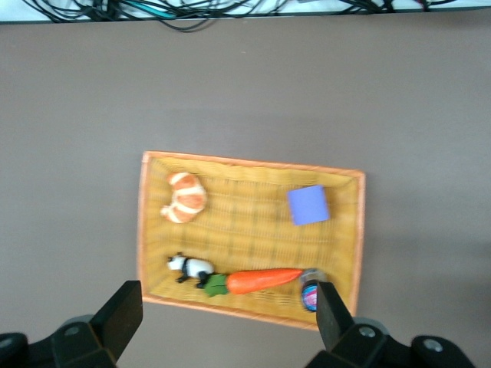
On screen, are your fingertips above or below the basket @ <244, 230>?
The fingertips appear below the basket @ <244, 230> in the picture.
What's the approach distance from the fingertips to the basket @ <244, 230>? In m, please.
Ignoring sideways offset, the basket @ <244, 230> is ahead of the fingertips along the tool axis by 0.420 metres.
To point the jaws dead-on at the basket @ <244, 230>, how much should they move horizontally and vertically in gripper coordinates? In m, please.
The alignment correction needed for the basket @ <244, 230> in the gripper's own frame is 0.002 metres to the right and 0.060 metres down.
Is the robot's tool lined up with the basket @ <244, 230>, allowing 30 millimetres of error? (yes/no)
No
